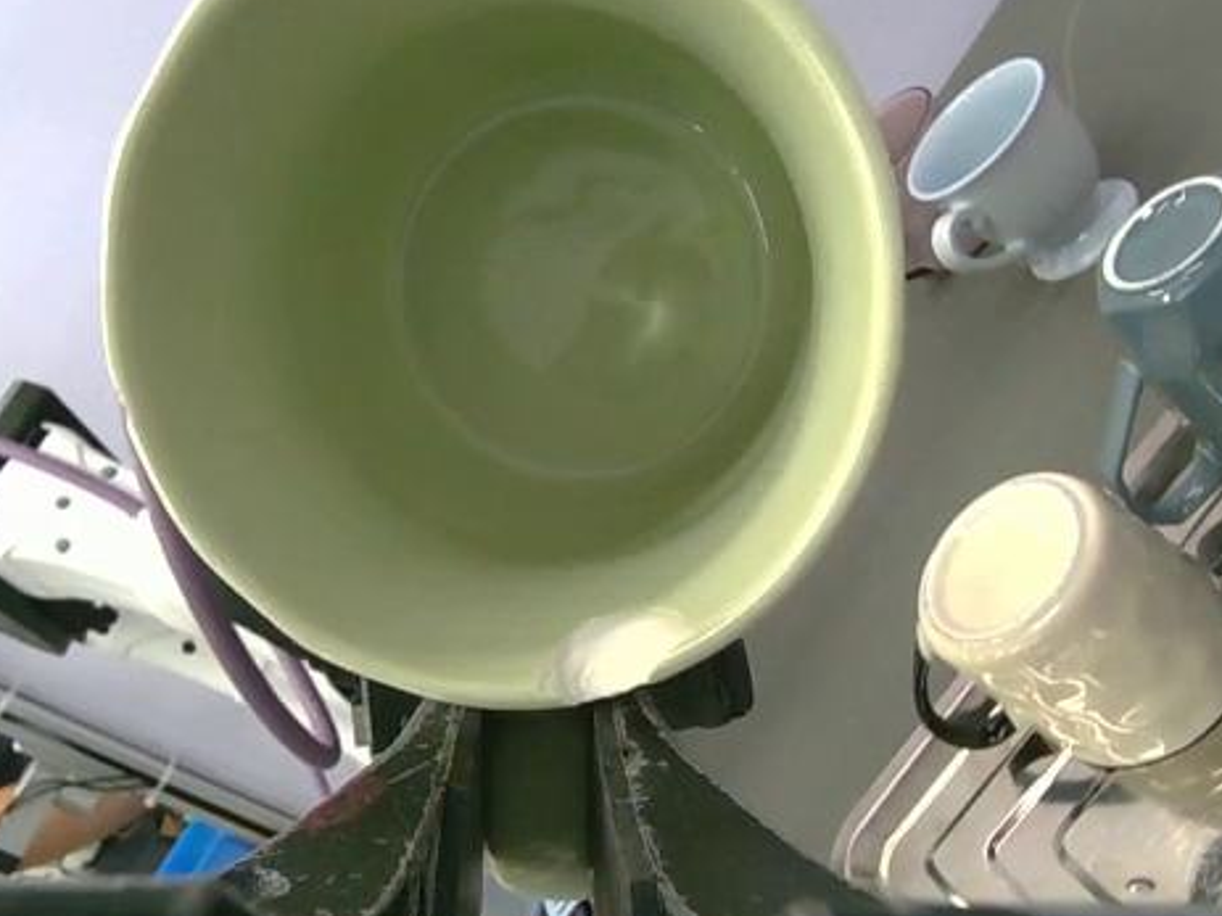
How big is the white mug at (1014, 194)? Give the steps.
Physical size: about 11.5 cm
Edges: (949, 106), (1073, 273)
Apparent size = sqrt((1073 - 949)^2 + (273 - 106)^2) = 208 px
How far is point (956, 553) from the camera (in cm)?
40.4
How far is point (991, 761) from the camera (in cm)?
44.8
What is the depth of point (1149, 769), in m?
0.386
